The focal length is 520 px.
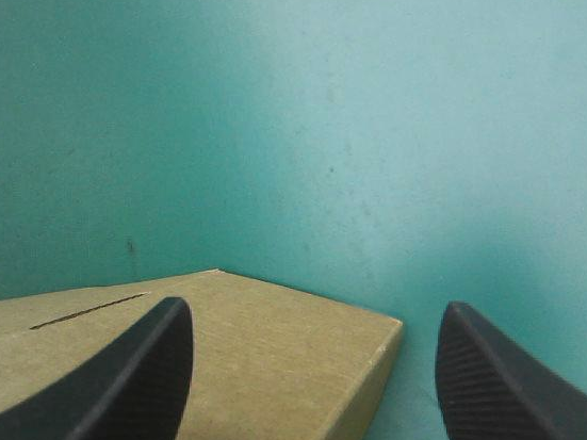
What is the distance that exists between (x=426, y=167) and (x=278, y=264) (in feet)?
0.309

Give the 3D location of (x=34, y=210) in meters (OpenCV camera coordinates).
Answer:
(-0.168, -0.007, 0.349)

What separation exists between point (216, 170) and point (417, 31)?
0.133 meters

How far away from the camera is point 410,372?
0.856 feet

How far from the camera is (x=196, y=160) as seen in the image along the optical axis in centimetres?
30.8

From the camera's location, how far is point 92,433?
0.236 ft

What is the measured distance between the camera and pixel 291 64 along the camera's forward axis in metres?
0.289

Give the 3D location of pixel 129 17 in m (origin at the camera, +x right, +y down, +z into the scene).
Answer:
(-0.102, -0.126, 0.328)

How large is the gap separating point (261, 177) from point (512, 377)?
21.9 centimetres

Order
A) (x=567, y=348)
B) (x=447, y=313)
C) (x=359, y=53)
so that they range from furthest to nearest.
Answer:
(x=359, y=53), (x=567, y=348), (x=447, y=313)

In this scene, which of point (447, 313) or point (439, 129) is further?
point (439, 129)

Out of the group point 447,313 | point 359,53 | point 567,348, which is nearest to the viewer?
point 447,313

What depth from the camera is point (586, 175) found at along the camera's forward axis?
235 millimetres

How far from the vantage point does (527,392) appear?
0.082 metres

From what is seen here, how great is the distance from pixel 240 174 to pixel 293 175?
0.032 meters

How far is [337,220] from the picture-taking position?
0.908ft

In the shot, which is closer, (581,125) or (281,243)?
(581,125)

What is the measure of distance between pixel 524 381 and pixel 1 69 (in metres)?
0.386

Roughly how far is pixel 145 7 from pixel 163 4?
0.013 meters

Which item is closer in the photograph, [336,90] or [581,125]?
[581,125]

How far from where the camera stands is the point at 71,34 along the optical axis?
34.3 cm

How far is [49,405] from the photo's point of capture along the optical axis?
0.078 m

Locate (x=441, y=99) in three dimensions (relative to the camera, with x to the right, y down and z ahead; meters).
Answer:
(0.074, -0.060, 0.259)
